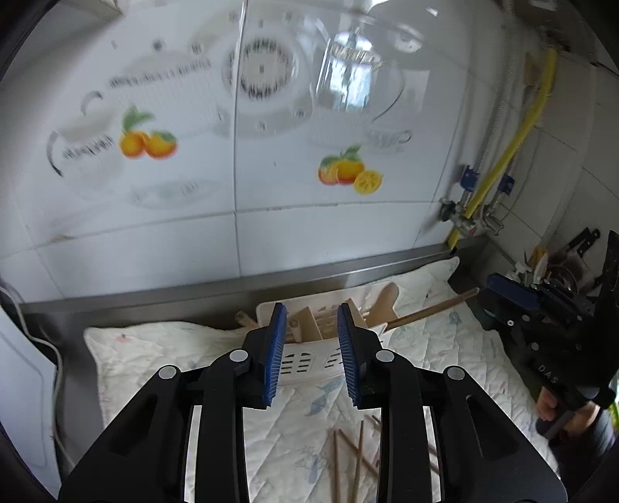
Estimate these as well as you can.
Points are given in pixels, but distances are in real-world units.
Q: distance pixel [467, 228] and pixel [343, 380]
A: 33.7 cm.
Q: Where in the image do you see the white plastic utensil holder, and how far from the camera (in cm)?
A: [305, 360], 26.8 cm
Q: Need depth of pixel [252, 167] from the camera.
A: 24.3 cm.
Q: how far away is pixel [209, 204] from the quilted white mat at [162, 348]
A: 25.0 cm.
